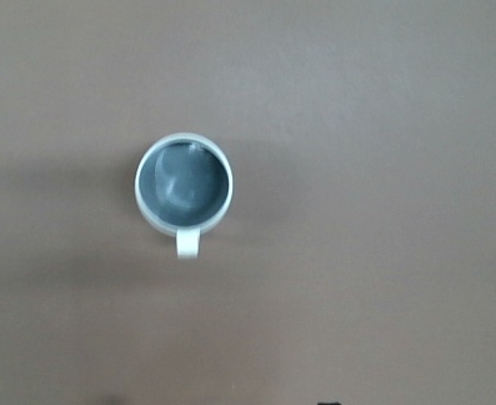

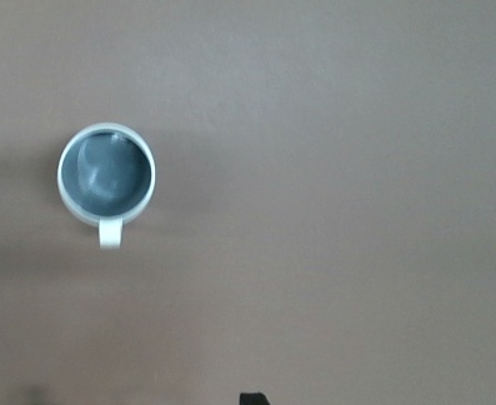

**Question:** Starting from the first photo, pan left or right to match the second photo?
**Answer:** Right.

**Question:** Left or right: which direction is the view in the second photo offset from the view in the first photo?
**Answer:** Right.

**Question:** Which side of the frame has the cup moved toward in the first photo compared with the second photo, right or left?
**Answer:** Right.

